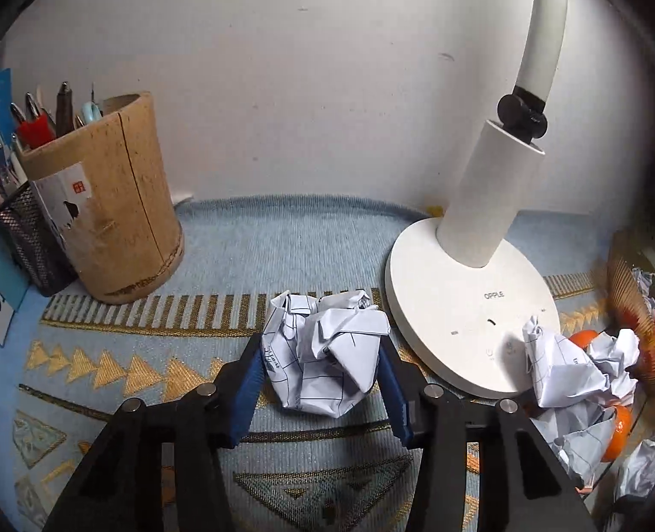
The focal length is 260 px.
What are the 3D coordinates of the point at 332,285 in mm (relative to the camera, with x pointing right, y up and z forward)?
(3, -13, 174)

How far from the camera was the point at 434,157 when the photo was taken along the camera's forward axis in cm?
19.7

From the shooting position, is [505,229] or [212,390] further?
[505,229]

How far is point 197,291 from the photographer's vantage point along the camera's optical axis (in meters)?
0.16

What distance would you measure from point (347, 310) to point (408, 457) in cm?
8.6

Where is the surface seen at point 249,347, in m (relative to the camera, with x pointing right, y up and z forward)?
(-0.032, -0.033, 0.101)

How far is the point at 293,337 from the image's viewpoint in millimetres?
106

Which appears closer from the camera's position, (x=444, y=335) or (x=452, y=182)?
(x=444, y=335)

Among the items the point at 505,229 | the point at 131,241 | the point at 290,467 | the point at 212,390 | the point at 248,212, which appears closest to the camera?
the point at 212,390

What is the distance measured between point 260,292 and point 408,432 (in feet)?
0.41

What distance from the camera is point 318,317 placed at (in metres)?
0.10

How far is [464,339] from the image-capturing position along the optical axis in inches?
5.33

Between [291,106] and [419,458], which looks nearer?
[419,458]

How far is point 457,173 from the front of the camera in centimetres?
21.0

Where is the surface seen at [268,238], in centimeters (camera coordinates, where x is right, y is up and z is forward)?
(-4.5, 2.1, 19.7)

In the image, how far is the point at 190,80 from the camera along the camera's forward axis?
0.13 metres

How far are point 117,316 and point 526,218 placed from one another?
0.41m

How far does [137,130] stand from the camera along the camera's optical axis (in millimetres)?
95

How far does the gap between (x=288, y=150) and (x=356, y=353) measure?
15.4 centimetres

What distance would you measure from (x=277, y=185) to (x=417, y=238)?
0.386 feet

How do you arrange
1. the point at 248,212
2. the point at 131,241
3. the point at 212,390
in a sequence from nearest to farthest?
the point at 212,390, the point at 131,241, the point at 248,212

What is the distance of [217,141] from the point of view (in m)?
0.17

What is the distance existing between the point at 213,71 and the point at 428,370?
9.23 inches
